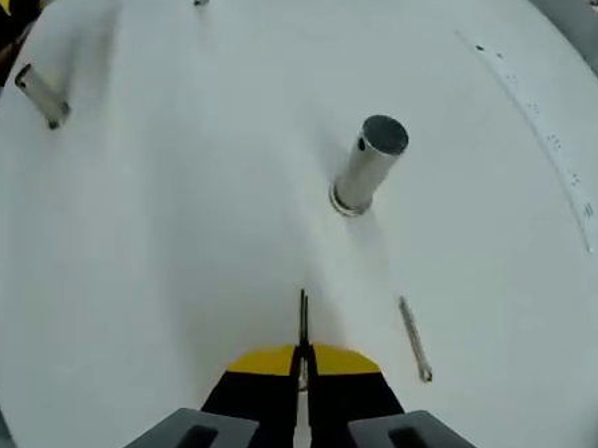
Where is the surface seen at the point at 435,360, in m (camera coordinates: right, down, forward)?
(0.080, 0.080, 0.140)

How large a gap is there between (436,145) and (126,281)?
0.731 feet

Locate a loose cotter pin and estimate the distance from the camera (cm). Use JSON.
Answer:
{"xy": [414, 337], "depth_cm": 14.3}

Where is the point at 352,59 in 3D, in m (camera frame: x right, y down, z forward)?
(0.044, -0.135, 0.203)

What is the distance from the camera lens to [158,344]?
0.432 feet

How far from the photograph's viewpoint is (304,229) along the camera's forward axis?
157 millimetres

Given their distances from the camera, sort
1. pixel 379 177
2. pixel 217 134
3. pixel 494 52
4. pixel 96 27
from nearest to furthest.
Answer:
pixel 379 177 → pixel 217 134 → pixel 96 27 → pixel 494 52

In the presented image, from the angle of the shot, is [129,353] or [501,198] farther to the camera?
[501,198]

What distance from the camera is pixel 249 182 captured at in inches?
6.42

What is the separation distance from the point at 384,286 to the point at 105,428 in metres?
0.20

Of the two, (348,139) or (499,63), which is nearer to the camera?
(348,139)

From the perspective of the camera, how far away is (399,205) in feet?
0.55

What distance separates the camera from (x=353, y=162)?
0.12 metres

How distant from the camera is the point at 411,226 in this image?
163mm

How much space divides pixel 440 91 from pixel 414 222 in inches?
5.08

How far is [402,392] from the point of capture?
13.3cm

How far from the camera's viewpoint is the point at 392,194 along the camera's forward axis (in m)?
0.17

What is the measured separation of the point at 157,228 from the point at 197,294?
0.05 metres
